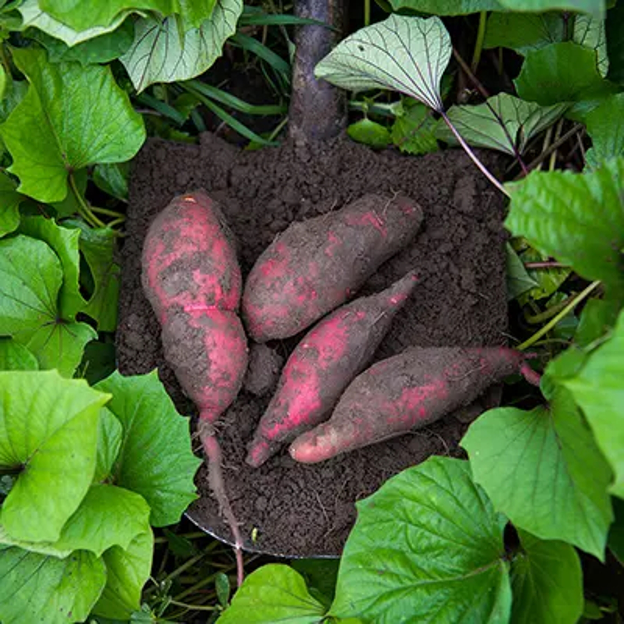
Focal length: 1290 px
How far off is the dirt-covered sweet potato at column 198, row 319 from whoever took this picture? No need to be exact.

About 781 millimeters.

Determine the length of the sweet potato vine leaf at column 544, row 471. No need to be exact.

About 92 millimeters.

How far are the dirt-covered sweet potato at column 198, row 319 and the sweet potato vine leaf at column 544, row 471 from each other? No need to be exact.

About 231 millimeters.

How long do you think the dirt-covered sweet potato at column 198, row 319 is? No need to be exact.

About 237 millimeters.

